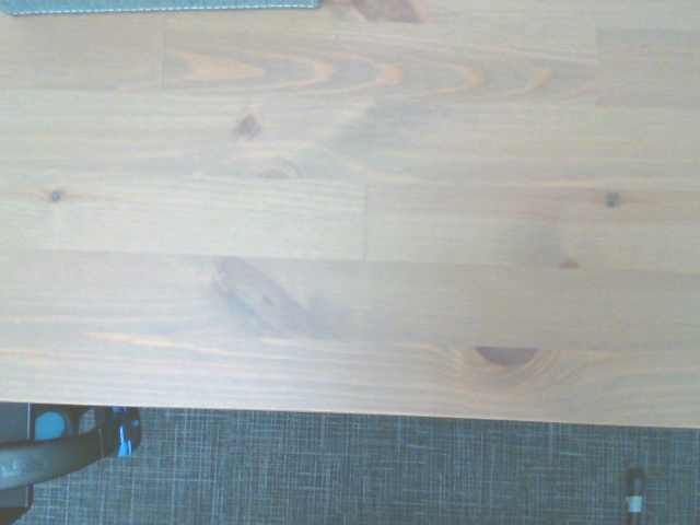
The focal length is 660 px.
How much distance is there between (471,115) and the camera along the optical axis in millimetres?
381

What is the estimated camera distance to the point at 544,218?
378mm

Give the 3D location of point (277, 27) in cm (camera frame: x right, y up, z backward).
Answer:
(-4.3, 13.2, -38.5)

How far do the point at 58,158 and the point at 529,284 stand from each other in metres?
0.278

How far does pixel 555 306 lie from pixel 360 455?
0.820 meters

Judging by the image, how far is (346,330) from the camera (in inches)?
14.82

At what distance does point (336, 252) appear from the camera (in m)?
0.378

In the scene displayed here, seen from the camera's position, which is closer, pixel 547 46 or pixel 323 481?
pixel 547 46

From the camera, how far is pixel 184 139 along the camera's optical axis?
383mm

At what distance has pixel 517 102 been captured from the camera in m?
0.381

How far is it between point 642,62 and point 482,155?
10.4 cm

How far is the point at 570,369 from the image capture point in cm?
37.4

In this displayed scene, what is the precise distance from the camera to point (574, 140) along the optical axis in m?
0.379

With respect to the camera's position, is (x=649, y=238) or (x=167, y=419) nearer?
(x=649, y=238)

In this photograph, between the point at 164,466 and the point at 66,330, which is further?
the point at 164,466

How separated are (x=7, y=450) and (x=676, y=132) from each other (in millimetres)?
483

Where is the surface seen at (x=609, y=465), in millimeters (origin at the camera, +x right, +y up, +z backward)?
(432, -350, -1120)

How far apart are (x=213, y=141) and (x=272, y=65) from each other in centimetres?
5.6

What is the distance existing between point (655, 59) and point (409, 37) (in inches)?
5.51

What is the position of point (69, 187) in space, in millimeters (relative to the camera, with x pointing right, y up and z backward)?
(-161, 39, -383)

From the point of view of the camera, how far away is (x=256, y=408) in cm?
37.6
